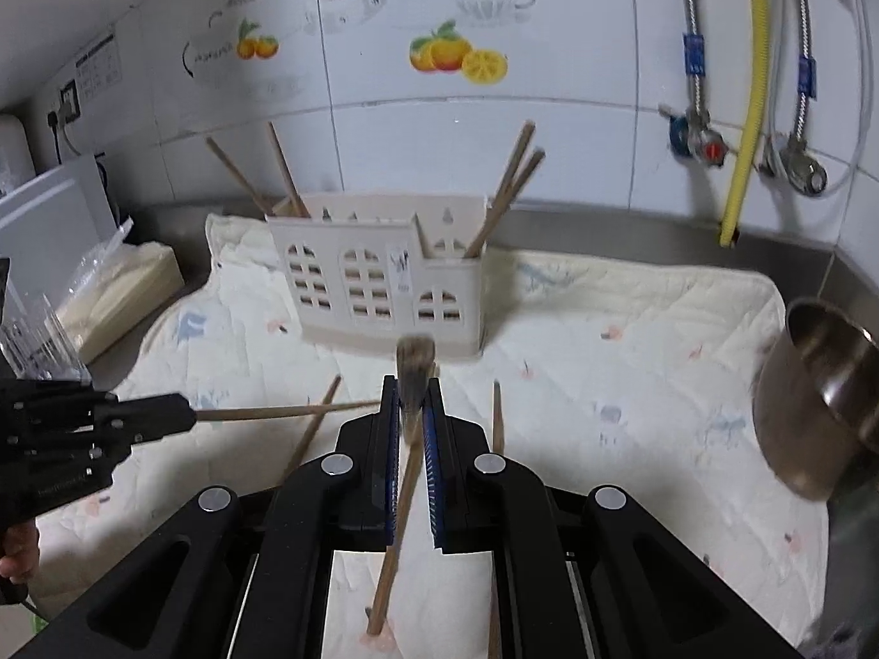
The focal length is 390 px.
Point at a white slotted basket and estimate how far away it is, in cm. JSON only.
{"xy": [376, 266], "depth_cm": 32.8}
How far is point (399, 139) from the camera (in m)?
0.413
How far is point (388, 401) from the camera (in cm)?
10.6
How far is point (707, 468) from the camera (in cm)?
21.7
